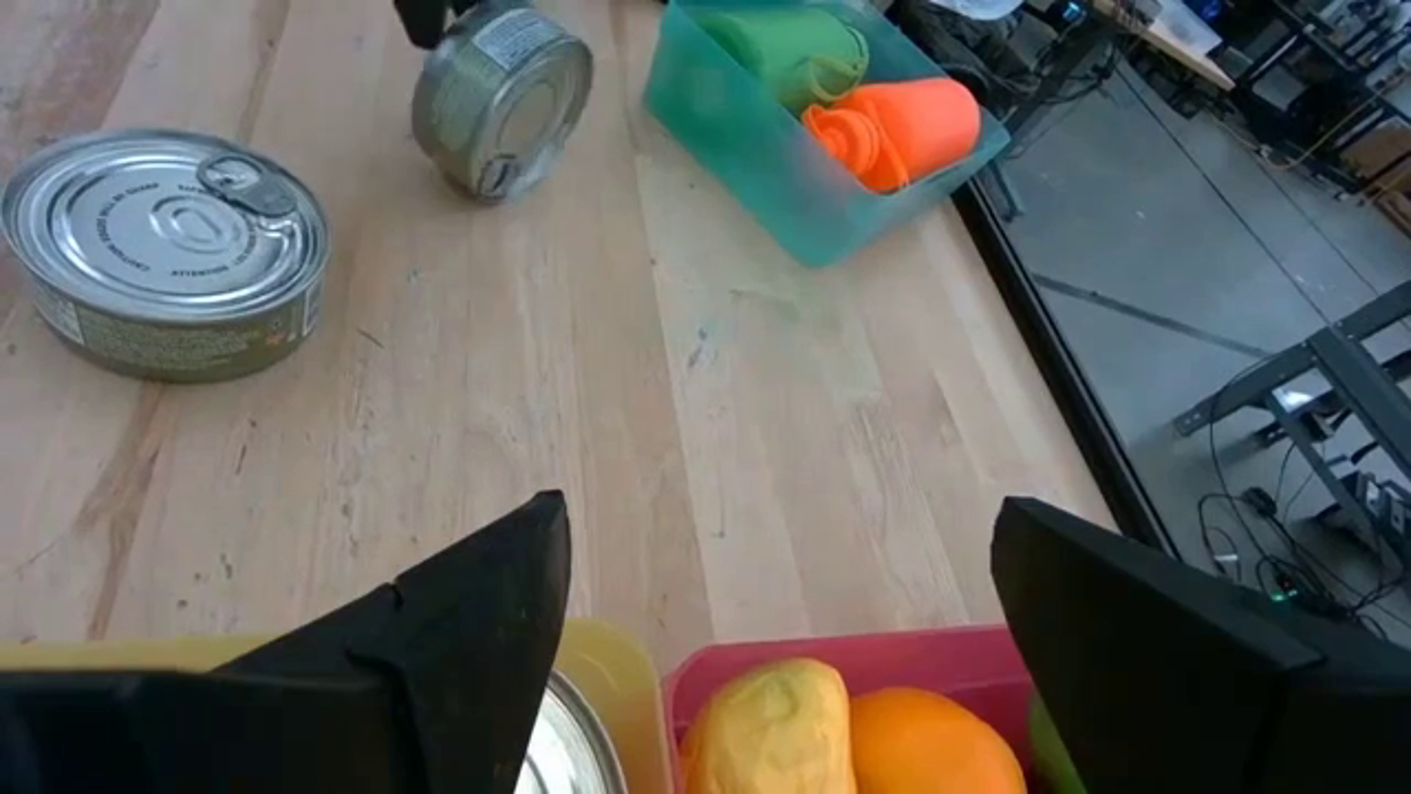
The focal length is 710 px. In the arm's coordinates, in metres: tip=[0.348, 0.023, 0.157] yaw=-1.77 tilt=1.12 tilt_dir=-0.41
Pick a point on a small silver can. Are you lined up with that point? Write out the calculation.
Small silver can: pixel (580, 762)
Spot straight below the gripper: (595, 704)
Offset right in the picture ~ -0.007 m
Offset up in the picture ~ -0.018 m
Picture right, in the arm's axes = (cos(yaw), sin(yaw)) = (cos(-1.77), sin(-1.77)) = (-0.198, -0.980)
Picture up, in the arm's axes = (-sin(yaw), cos(yaw)) = (0.980, -0.198)
Move = offset right * picture right + offset up * picture up = -0.007 * (-0.198, -0.980) + (-0.018) * (0.980, -0.198) = (-0.016, 0.010) m
Target = tip + move = (0.348, 0.023) + (-0.016, 0.010) = (0.332, 0.033) m
Distance to move = sqrt((-0.016)**2 + 0.010**2) = 0.019 m
Lined up (within 0.02 m)? 0.019 < 0.02, so yes
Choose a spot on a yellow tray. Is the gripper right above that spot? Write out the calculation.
Yellow tray: pixel (605, 662)
Spot straight below the gripper: (595, 704)
Offset right in the picture ~ 0.002 m
Offset up in the picture ~ 0.011 m
Picture right, in the arm's axes = (cos(yaw), sin(yaw)) = (cos(-1.77), sin(-1.77)) = (-0.198, -0.980)
Picture up, in the arm's axes = (-sin(yaw), cos(yaw)) = (0.980, -0.198)
Move = offset right * picture right + offset up * picture up = 0.002 * (-0.198, -0.980) + 0.011 * (0.980, -0.198) = (0.010, -0.004) m
Target = tip + move = (0.348, 0.023) + (0.010, -0.004) = (0.358, 0.019) m
Distance to move = sqrt(0.010**2 + (-0.004)**2) = 0.011 m
Lined up (within 0.02 m)? 0.011 < 0.02, so yes
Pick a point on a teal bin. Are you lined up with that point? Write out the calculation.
Teal bin: pixel (825, 217)
Spot straight below the gripper: (595, 704)
Offset right in the picture ~ 0.115 m
Offset up in the picture ~ 0.301 m
Picture right, in the arm's axes = (cos(yaw), sin(yaw)) = (cos(-1.77), sin(-1.77)) = (-0.198, -0.980)
Picture up, in the arm's axes = (-sin(yaw), cos(yaw)) = (0.980, -0.198)
Move = offset right * picture right + offset up * picture up = 0.115 * (-0.198, -0.980) + 0.301 * (0.980, -0.198) = (0.272, -0.172) m
Target = tip + move = (0.348, 0.023) + (0.272, -0.172) = (0.620, -0.149) m
Distance to move = sqrt(0.272**2 + (-0.172)**2) = 0.322 m
Lined up (within 0.02 m)? 0.322 >= 0.02, so no
